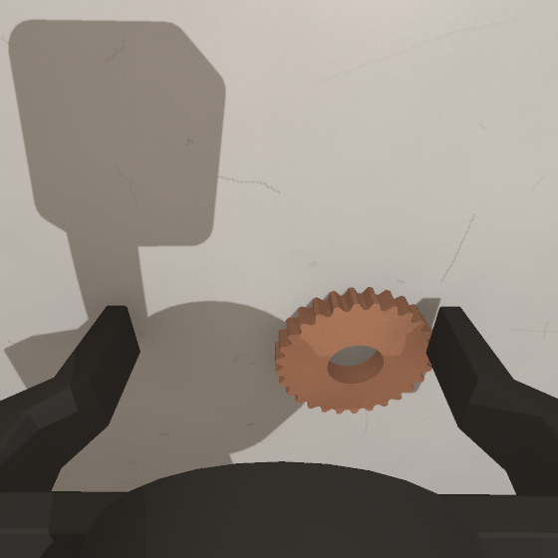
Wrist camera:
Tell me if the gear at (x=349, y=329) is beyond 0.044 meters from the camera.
Yes
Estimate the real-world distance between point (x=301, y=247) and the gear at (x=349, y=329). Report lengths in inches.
Approx. 1.0 inches
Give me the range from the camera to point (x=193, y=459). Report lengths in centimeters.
Approx. 15.2 centimeters
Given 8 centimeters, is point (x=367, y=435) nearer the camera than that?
No
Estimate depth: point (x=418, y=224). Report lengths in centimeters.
Approx. 9.3 centimeters
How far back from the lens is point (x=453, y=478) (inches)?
Approx. 6.7 inches
